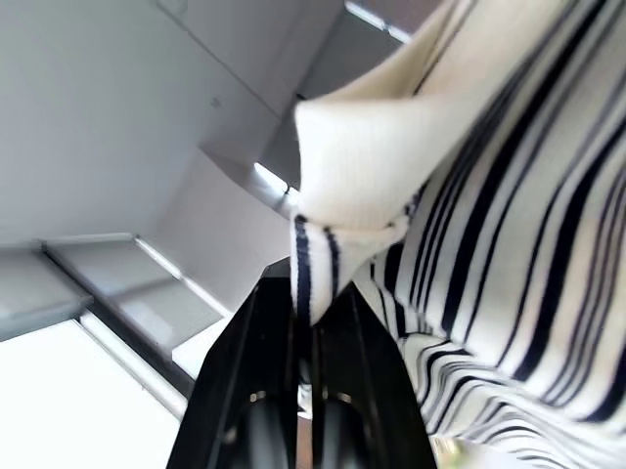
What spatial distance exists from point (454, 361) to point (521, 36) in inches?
3.86

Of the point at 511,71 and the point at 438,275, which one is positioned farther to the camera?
the point at 438,275

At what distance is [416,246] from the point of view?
93 millimetres

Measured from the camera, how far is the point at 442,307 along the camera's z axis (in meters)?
0.088

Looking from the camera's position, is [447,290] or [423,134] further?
[447,290]

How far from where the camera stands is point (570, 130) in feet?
0.276

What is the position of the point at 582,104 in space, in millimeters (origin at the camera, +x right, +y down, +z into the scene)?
(76, -42, 84)

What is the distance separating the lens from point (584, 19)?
7.5 cm

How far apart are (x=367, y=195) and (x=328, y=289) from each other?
0.071 ft

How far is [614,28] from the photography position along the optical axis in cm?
7.3

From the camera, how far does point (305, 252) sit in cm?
6.1

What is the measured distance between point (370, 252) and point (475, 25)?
0.050 m

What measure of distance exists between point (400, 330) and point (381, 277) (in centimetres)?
2.6

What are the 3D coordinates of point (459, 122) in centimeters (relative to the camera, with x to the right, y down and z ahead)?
(3.0, -2.6, 6.1)

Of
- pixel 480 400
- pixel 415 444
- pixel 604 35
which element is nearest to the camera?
pixel 415 444

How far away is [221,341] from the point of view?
0.199ft

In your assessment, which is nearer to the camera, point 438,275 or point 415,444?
point 415,444

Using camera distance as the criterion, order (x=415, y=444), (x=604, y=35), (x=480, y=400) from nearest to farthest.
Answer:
(x=415, y=444) < (x=604, y=35) < (x=480, y=400)

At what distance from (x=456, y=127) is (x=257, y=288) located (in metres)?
0.055

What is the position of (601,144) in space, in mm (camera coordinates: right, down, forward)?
(79, -29, 81)

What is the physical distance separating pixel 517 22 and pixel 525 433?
0.152 meters

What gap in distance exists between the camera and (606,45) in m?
0.076

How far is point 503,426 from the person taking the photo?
0.133 meters
